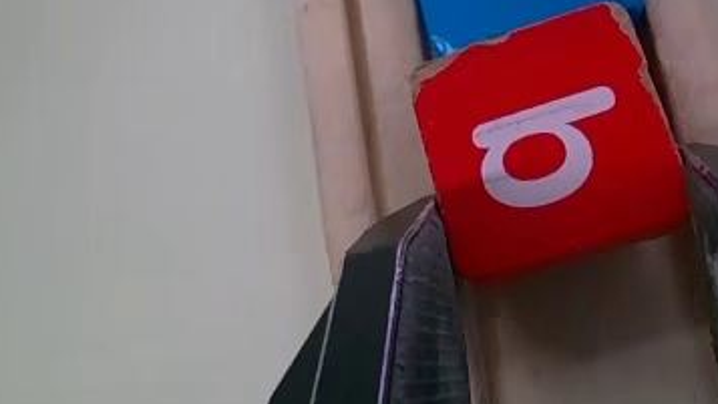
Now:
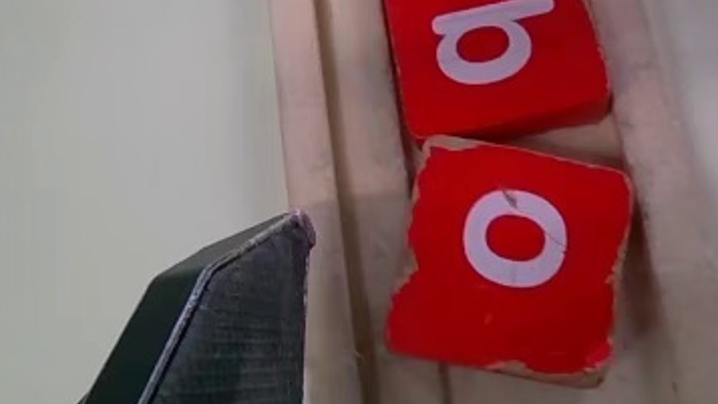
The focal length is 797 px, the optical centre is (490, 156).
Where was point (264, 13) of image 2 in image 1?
[296, 39]
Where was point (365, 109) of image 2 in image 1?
[404, 147]
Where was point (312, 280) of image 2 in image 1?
hidden
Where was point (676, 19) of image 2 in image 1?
out of view
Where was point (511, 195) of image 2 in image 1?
moved
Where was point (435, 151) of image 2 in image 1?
moved
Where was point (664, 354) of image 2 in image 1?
out of view
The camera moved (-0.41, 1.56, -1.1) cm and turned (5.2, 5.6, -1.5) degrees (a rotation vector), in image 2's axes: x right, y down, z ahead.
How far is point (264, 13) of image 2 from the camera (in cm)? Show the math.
Match in image 1: (296, 39)
Lens distortion: small
Corrected for the turn = (296, 39) rotated by (-5.2, -5.6, 1.5) degrees = (216, 104)
Shift in y = 104 - 13 = 91 px
Pixels from centre = 104 - 156 = -52 px
Depth = (focal length * move down - pixels from centre * move ahead) / shift = (797 * 1.56 - (-52) * (-1.1)) / 91 = (1243.32 - 57.2) / 91 = 1186.12 / 91 = 13.0 cm
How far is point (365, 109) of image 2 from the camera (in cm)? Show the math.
Match in image 1: (404, 147)
Lens distortion: small
Corrected for the turn = (404, 147) rotated by (-5.2, -5.6, 1.5) degrees = (323, 217)
Shift in y = 217 - 109 = 108 px
Pixels from centre = 217 - 156 = 61 px
Depth = (focal length * move down - pixels from centre * move ahead) / shift = (797 * 1.56 - 61 * (-1.1)) / 108 = (1243.32 - (-67.1)) / 108 = 1310.42 / 108 = 12.1 cm
